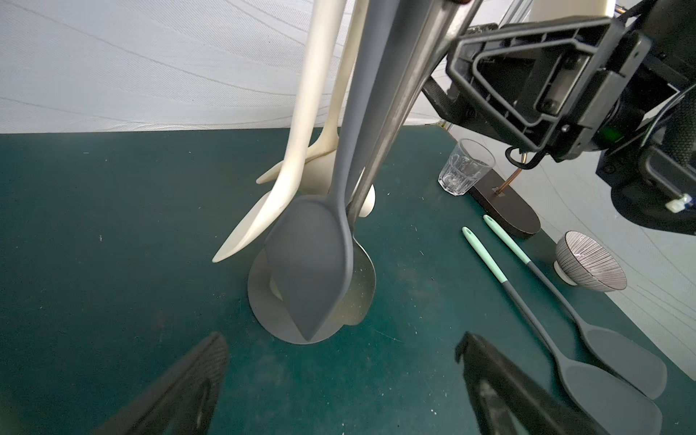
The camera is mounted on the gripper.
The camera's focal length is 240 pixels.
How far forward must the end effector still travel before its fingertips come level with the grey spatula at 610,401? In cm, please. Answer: 11.1cm
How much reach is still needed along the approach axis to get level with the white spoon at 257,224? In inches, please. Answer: 3.7in
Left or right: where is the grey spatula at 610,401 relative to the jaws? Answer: Right
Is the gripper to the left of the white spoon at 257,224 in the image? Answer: No
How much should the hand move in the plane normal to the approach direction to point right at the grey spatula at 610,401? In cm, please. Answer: Right by 33.8cm and down by 25.5cm
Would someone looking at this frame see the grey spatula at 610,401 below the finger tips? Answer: Yes
